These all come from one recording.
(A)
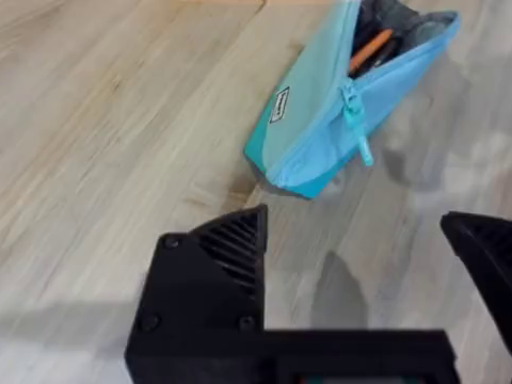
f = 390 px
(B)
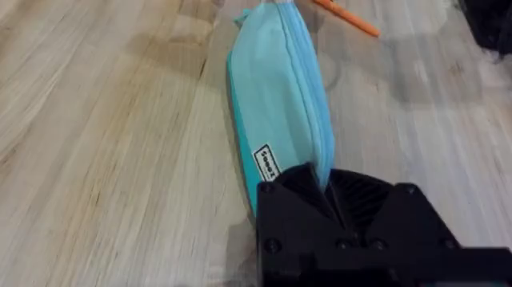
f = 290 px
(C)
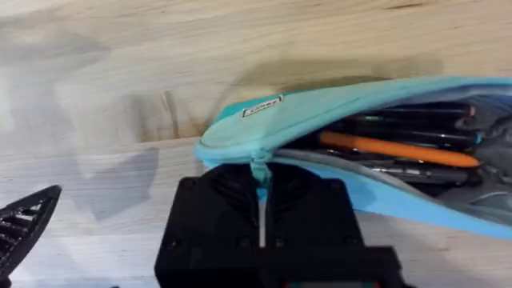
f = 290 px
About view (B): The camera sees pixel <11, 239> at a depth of 0.221 m.
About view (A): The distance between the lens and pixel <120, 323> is 0.279 m.
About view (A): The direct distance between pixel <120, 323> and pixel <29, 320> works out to 0.058 m.
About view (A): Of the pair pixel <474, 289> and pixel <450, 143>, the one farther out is pixel <450, 143>.
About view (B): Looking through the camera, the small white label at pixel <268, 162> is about 0.219 m away.
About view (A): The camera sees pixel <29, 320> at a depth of 0.266 m.
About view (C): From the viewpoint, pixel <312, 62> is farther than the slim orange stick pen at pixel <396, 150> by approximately 0.039 m.
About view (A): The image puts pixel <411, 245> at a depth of 0.365 m.
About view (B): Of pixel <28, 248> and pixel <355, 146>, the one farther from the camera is pixel <355, 146>.
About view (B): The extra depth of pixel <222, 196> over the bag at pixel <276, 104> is 0.042 m.
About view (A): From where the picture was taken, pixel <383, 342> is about 0.092 m away.
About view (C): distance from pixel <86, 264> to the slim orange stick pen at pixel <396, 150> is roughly 0.320 m
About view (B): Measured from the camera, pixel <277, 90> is 0.220 m away.
